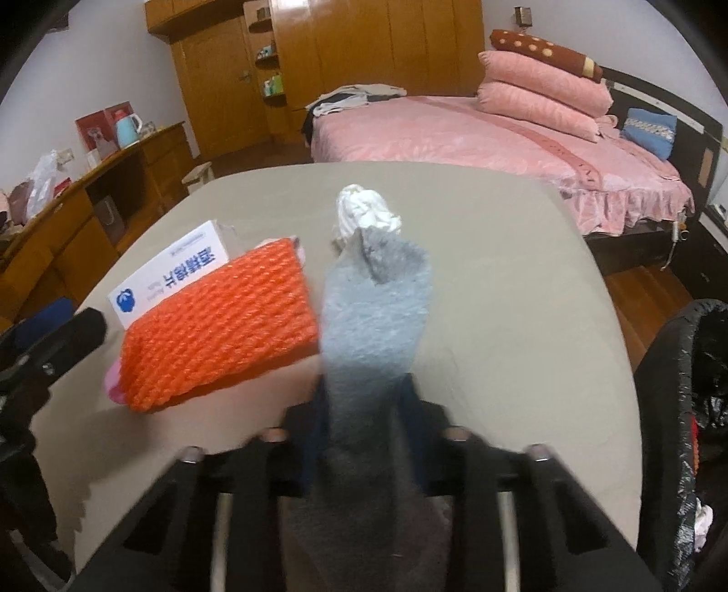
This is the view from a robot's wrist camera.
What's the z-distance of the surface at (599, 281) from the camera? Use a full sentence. The depth of the surface at (599, 281) is 6.9 in.
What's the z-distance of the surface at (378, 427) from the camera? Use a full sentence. The depth of the surface at (378, 427) is 4.2 in.
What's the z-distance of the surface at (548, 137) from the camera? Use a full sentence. The depth of the surface at (548, 137) is 27.0 in.
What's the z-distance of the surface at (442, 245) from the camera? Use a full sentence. The depth of the surface at (442, 245) is 8.3 in.
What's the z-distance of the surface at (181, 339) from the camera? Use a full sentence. The depth of the surface at (181, 339) is 5.0 in.
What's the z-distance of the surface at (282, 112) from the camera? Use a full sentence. The depth of the surface at (282, 112) is 96.1 in.
